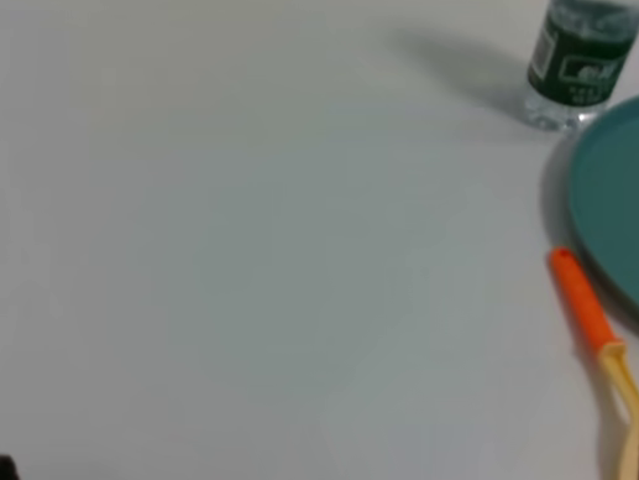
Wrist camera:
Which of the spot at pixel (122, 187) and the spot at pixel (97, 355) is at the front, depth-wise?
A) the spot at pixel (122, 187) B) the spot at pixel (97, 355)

B) the spot at pixel (97, 355)

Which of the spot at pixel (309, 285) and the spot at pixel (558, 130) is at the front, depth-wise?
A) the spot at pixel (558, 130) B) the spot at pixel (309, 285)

B) the spot at pixel (309, 285)

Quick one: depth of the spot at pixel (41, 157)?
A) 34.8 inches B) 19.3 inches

B) 19.3 inches

